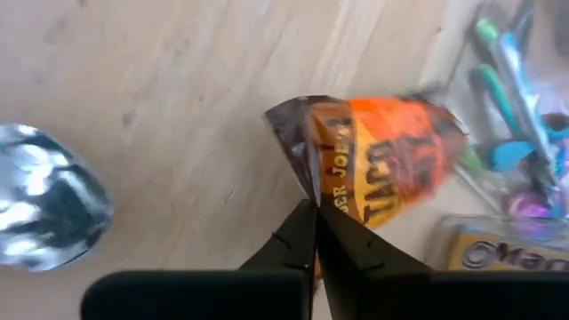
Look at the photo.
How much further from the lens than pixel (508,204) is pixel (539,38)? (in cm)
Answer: 3.6cm
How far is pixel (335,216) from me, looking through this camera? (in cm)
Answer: 8.8cm
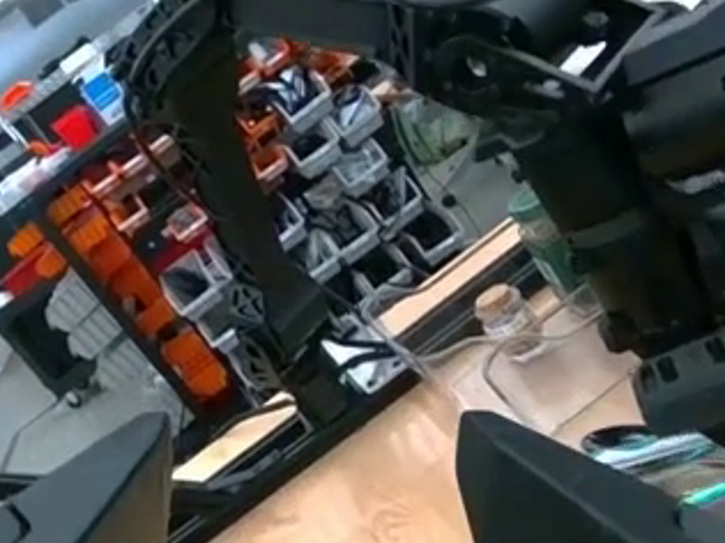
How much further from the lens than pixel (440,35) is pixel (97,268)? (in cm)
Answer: 215.7cm
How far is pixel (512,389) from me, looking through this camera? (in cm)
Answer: 62.3cm
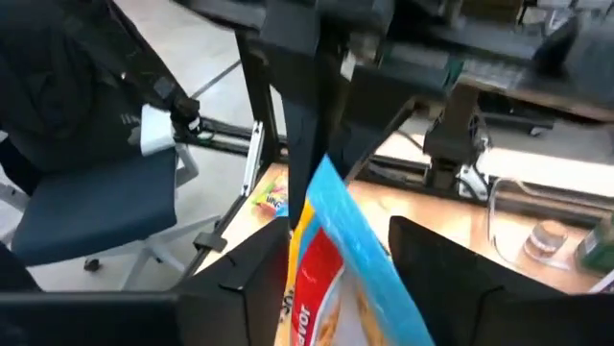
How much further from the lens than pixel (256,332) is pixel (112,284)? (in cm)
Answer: 133.6cm
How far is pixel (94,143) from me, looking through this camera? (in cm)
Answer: 115.2cm
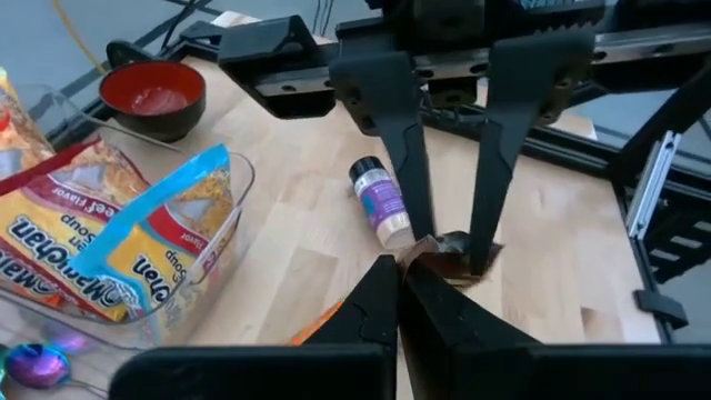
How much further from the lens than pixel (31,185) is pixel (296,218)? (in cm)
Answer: 15.0cm
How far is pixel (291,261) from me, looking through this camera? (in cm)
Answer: 38.4cm
